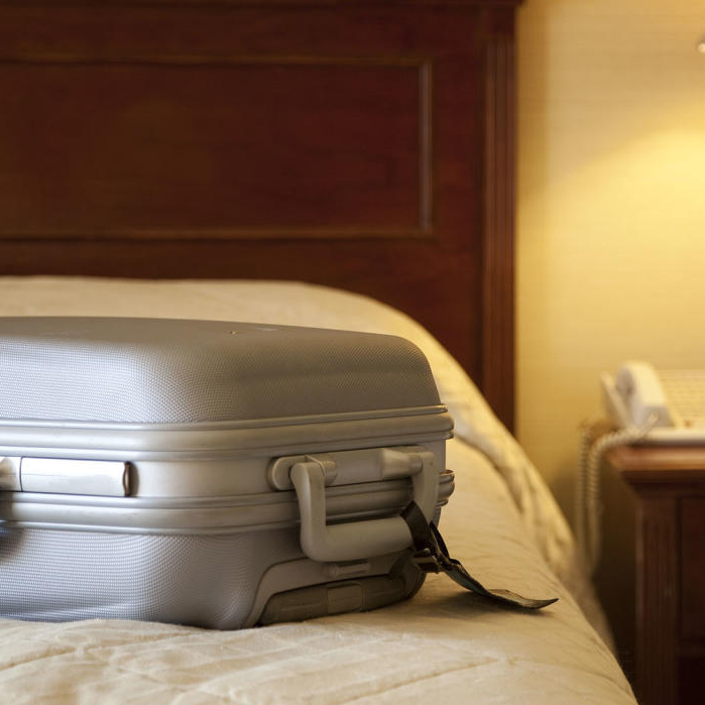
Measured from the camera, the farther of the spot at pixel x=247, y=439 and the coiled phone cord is the coiled phone cord.
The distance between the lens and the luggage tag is 4.8 ft.
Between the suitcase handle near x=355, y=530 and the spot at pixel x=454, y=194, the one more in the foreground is the suitcase handle near x=355, y=530.
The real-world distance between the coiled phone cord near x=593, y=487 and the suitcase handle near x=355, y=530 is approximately 3.0 ft.
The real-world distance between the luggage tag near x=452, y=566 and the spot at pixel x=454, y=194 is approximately 3.5 ft.
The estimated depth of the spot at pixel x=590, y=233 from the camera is 8.3 ft.
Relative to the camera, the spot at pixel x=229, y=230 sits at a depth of 8.0 ft.
